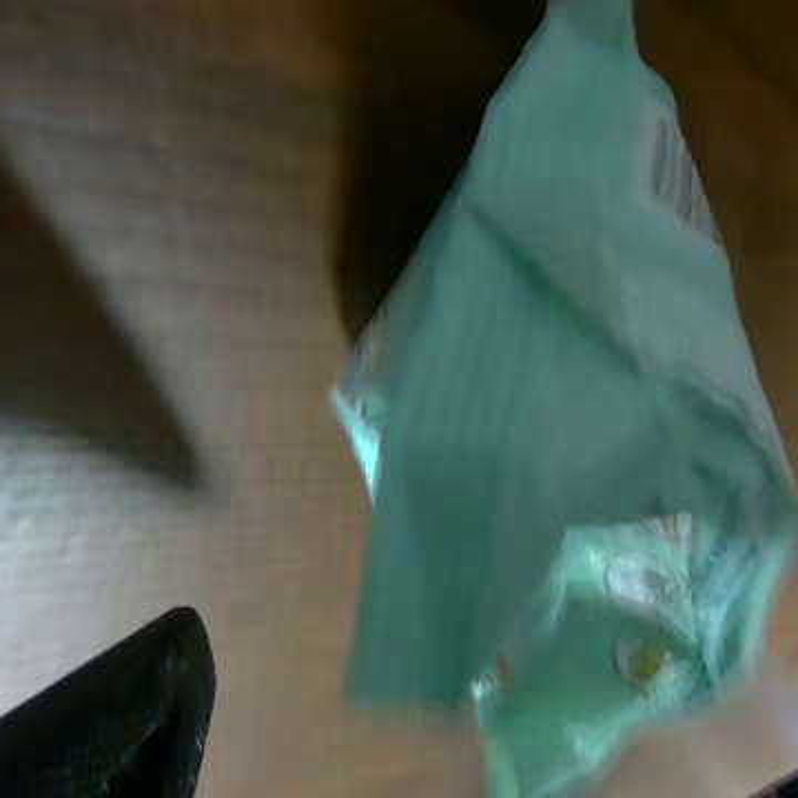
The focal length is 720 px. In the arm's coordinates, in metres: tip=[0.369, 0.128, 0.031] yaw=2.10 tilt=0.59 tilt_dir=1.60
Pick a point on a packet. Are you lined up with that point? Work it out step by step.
Packet: at (550, 400)
Spot straight below the gripper: (381, 460)
Offset right in the picture ≈ 0.007 m
Offset up in the picture ≈ 0.039 m
Picture right, in the arm's axes = (cos(yaw), sin(yaw)) = (cos(2.10), sin(2.10)) = (-0.505, 0.863)
Picture up, in the arm's axes = (-sin(yaw), cos(yaw)) = (-0.863, -0.505)
Move = offset right * picture right + offset up * picture up = 0.007 * (-0.505, 0.863) + 0.039 * (-0.863, -0.505) = (-0.037, -0.014) m
Goal = tip + move = (0.369, 0.128) + (-0.037, -0.014) = (0.332, 0.114) m
Length of the move = sqrt((-0.037)^2 + (-0.014)^2) = 0.040 m
Lined up (within 0.02 m)? 0.040 >= 0.02, so no
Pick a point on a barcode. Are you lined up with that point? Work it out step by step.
Barcode: at (679, 191)
Spot straight below the gripper: (381, 460)
Offset right in the picture ≈ 0.032 m
Offset up in the picture ≈ 0.052 m
Picture right, in the arm's axes = (cos(yaw), sin(yaw)) = (cos(2.10), sin(2.10)) = (-0.505, 0.863)
Picture up, in the arm's axes = (-sin(yaw), cos(yaw)) = (-0.863, -0.505)
Move = offset right * picture right + offset up * picture up = 0.032 * (-0.505, 0.863) + 0.052 * (-0.863, -0.505) = (-0.061, 0.001) m
Goal = tip + move = (0.369, 0.128) + (-0.061, 0.001) = (0.308, 0.129) m
Length of the move = sqrt((-0.061)^2 + 0.001^2) = 0.061 m
Lined up (within 0.02 m)? 0.061 >= 0.02, so no
